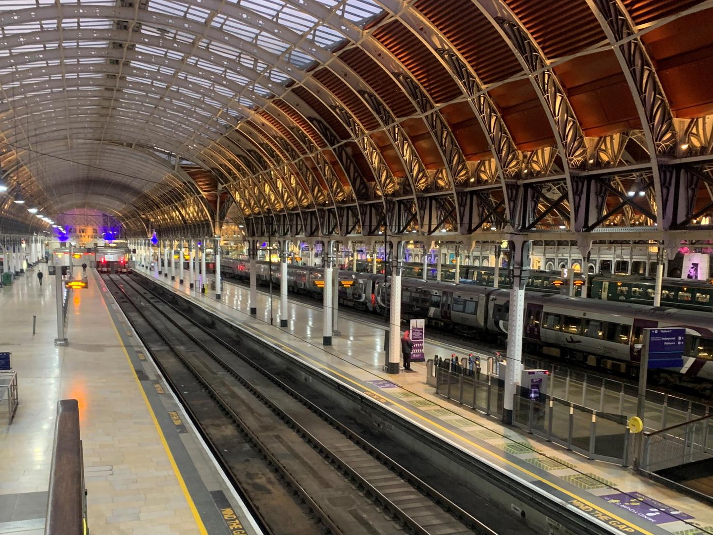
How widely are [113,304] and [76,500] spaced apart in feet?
154

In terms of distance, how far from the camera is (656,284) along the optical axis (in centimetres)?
2252

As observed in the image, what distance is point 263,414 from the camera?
63.0ft

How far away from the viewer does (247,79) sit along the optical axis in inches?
971

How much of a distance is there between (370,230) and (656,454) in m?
14.9

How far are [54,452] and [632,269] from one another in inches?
1832

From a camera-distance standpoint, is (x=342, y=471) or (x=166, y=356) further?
(x=166, y=356)

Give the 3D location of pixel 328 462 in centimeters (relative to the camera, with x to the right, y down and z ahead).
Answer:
(-72, 499, 1485)

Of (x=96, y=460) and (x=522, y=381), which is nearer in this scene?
(x=96, y=460)

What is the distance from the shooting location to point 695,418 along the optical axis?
39.6ft

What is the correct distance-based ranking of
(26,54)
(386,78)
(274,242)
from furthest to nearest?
1. (274,242)
2. (26,54)
3. (386,78)

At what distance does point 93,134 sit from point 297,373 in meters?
26.8

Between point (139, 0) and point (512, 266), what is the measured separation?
14.4 m

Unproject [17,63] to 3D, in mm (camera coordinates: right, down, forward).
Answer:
(-12703, -7663, 22078)

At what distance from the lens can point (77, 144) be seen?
4395 cm

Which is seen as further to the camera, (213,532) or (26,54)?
(26,54)

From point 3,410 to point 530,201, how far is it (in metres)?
15.1

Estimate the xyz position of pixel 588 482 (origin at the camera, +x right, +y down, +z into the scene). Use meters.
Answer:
(4.59, 4.25, 11.38)

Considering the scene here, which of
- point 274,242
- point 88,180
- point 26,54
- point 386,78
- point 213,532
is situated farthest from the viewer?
point 88,180

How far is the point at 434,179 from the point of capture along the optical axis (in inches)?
778

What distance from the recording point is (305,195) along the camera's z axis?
3049 cm

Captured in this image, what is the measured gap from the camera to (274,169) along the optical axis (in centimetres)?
3110

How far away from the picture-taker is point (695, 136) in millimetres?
11618
